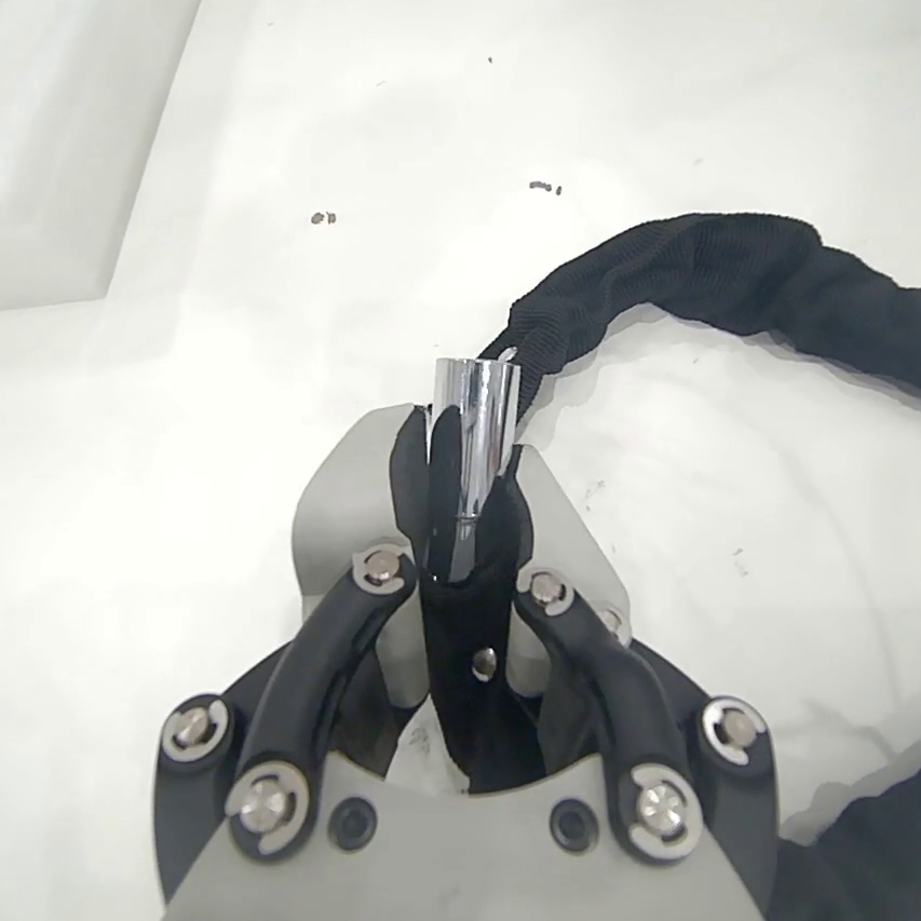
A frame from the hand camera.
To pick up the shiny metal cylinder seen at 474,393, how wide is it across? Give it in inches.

0.6

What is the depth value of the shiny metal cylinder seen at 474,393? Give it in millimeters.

115

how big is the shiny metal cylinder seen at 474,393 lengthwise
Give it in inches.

1.9

